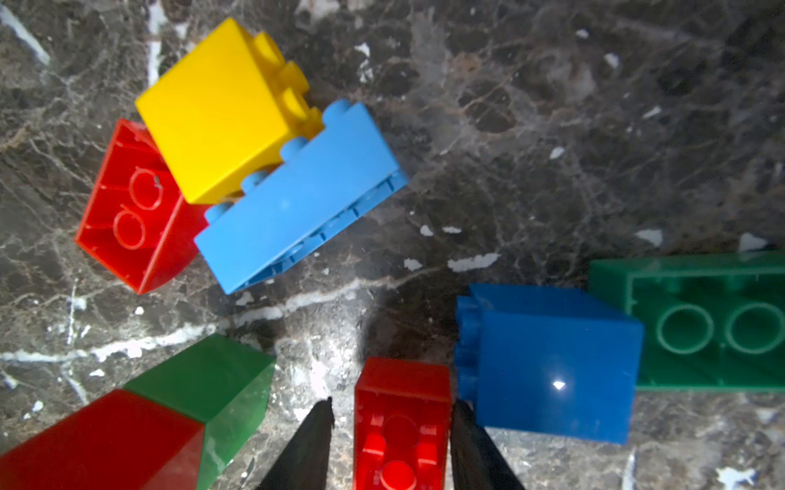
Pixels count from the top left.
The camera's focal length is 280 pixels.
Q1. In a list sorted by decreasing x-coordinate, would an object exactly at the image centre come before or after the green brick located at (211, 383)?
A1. Before

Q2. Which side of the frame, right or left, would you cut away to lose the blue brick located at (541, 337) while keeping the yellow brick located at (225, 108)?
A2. Right

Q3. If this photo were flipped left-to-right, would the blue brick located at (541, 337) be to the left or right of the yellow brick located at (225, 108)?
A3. Left

